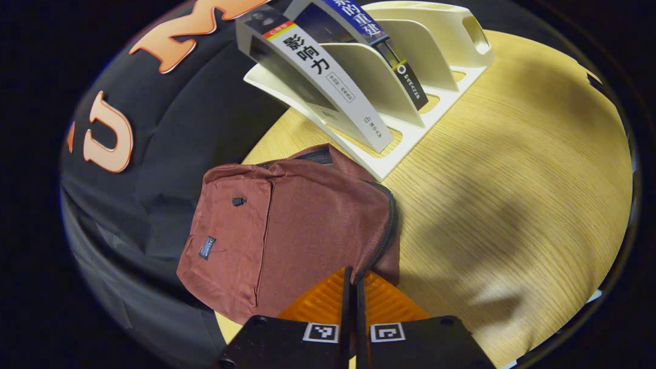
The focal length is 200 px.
Which is the more faraway one, pixel (204, 116) or pixel (223, 268)? pixel (204, 116)
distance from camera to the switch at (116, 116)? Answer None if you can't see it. None
Give a pixel on the bag, and its distance along the optical axis in centimetres. Answer None if you can't see it. (282, 231), 23.3 centimetres
Along the viewing direction, how far away is pixel (451, 167)? 16.4 centimetres
At which pixel can you see a small dark label, and how far away, in centimetres? Answer None if you can't see it. (207, 247), 29.7 centimetres
Where in the image can you see the white book? Answer None if you can't see it. (318, 75)
